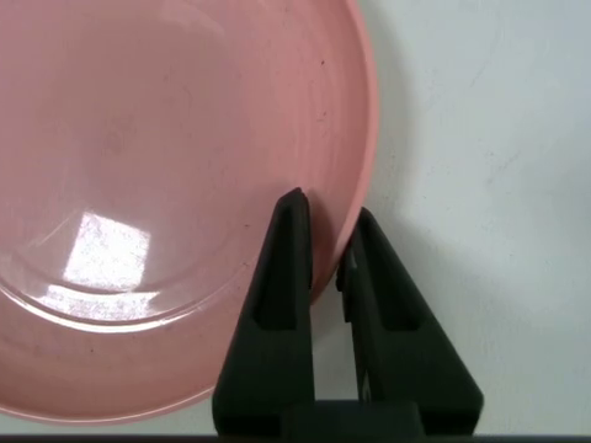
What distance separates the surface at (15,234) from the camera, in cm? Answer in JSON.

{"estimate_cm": 16.5}

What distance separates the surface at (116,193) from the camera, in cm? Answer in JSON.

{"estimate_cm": 16.2}

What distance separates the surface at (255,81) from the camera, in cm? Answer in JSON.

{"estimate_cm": 15.1}

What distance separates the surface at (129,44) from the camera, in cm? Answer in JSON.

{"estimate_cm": 16.0}

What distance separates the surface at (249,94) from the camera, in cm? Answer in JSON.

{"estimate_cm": 15.2}

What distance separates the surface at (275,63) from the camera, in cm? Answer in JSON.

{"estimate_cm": 14.8}

